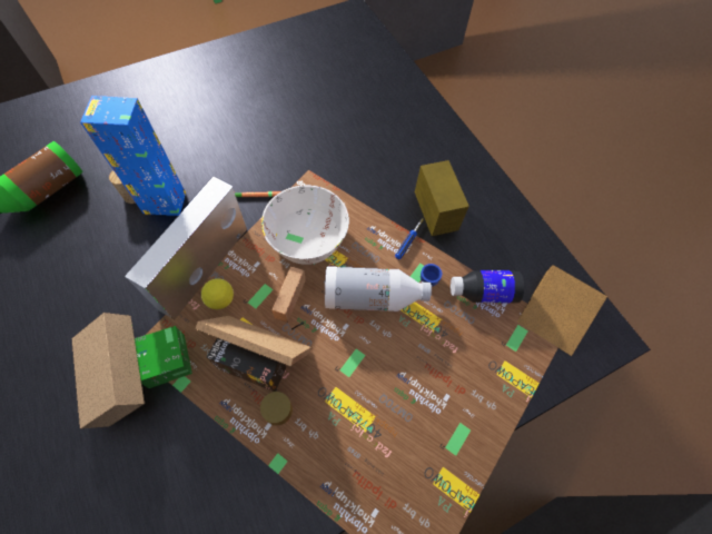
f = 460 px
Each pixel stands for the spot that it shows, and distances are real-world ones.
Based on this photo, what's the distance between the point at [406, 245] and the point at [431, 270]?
61 mm
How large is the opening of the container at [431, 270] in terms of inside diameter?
29 mm
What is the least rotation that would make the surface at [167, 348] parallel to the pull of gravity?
90 degrees
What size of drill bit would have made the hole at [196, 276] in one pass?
30 mm
